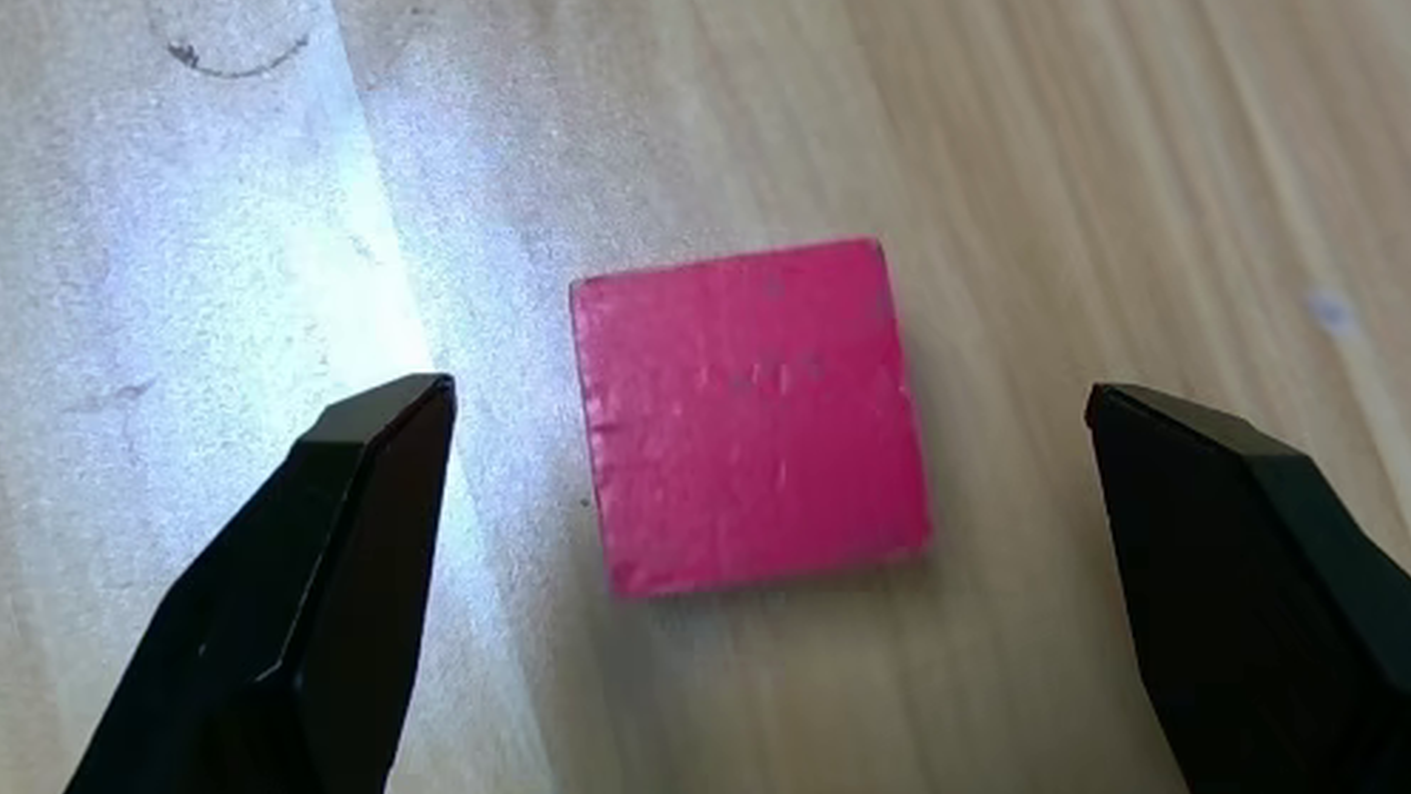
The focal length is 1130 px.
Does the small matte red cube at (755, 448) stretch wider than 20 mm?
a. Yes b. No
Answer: a. Yes
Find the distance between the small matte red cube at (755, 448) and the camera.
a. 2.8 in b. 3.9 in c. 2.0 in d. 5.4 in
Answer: d. 5.4 in
